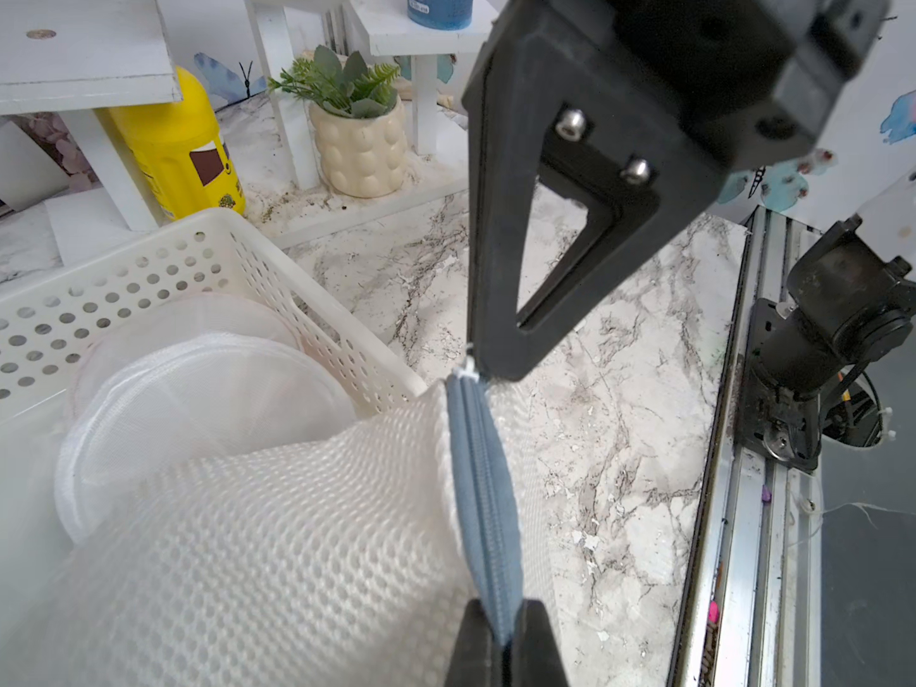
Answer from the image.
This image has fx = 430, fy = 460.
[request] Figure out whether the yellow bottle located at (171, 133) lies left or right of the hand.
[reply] left
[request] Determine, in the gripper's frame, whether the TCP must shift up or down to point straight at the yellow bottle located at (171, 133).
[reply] up
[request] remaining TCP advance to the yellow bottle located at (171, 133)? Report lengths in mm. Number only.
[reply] 333
